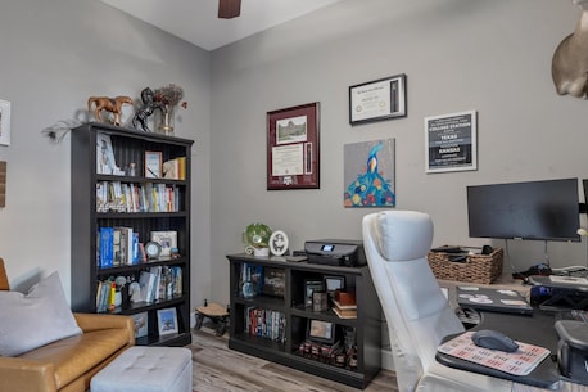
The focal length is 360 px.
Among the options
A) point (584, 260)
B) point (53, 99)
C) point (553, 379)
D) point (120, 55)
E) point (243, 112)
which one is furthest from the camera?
point (243, 112)

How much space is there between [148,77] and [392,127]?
2242mm

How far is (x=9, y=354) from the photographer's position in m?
1.75

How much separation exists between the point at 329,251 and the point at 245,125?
66.1 inches

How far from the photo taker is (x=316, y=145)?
3165 millimetres

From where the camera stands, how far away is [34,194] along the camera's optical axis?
2438mm

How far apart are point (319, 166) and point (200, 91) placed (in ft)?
5.37

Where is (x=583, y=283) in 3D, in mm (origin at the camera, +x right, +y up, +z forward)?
(1119, -345, 1479)

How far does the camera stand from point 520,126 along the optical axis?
238 cm

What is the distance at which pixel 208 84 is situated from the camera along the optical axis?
3.91m

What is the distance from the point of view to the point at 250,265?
10.4 ft

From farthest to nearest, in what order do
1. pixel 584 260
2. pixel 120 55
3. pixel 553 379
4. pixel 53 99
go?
pixel 120 55 > pixel 53 99 > pixel 584 260 > pixel 553 379

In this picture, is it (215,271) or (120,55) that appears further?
(215,271)

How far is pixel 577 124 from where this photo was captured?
7.29 ft

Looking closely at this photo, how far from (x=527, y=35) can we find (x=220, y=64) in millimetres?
2711

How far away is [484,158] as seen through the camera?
248 centimetres

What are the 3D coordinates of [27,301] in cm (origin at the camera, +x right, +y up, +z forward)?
(-159, -63, 196)

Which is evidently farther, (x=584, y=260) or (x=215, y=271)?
(x=215, y=271)

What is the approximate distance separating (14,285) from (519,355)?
2.86 m

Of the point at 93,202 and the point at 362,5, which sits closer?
the point at 93,202

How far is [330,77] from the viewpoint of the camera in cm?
313

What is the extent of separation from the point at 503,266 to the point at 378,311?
34.3 inches

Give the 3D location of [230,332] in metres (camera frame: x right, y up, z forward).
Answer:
(-0.56, -1.19, 3.01)
